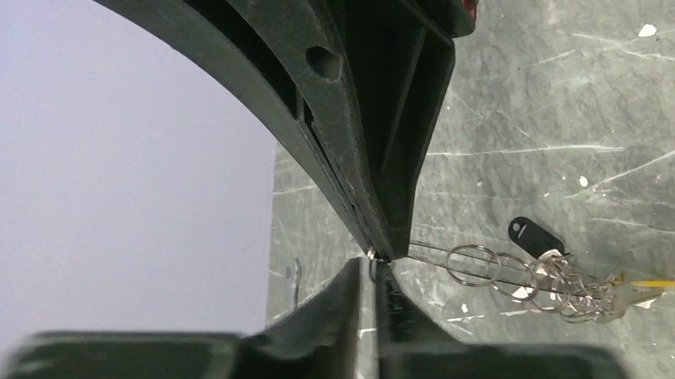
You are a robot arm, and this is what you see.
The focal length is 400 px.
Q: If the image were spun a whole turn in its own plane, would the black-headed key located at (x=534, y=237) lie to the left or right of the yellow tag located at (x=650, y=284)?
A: left
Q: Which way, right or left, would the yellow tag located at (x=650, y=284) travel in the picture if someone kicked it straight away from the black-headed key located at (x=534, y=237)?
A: right
